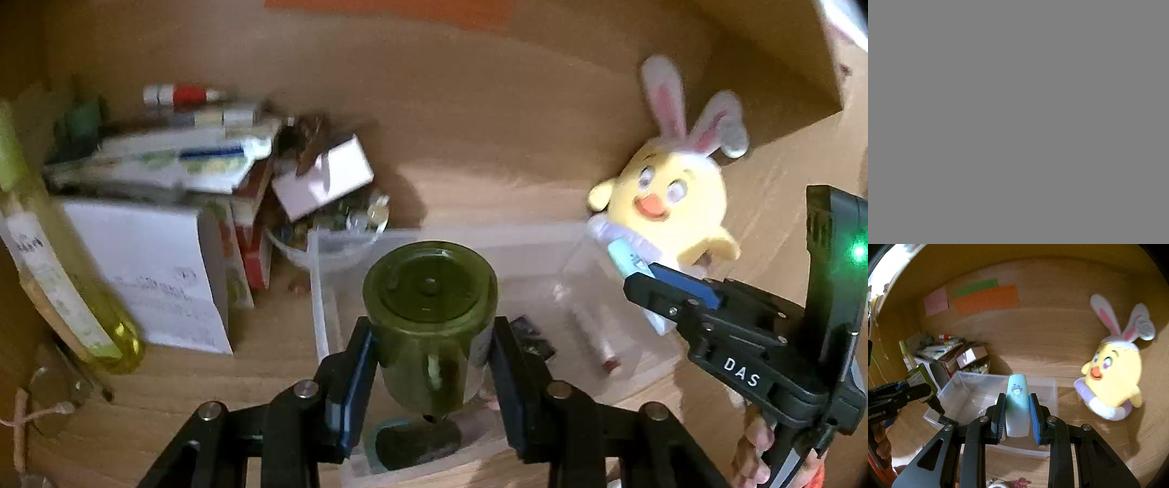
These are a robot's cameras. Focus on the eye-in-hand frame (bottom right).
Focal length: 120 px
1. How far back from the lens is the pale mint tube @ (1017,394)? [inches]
4.6 in
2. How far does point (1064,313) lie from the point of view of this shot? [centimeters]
24.3 cm
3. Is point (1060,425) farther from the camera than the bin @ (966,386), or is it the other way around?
the bin @ (966,386)
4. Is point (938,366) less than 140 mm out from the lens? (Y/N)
N
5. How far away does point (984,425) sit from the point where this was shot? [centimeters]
7.1 cm
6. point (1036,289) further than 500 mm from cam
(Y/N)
N
